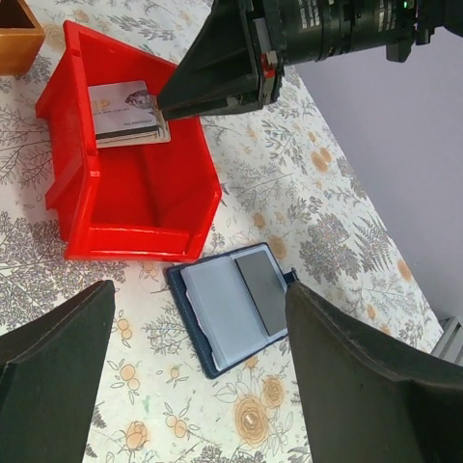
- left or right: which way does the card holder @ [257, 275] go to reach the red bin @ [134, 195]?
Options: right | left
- left
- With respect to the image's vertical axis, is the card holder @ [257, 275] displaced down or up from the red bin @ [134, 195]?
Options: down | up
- down
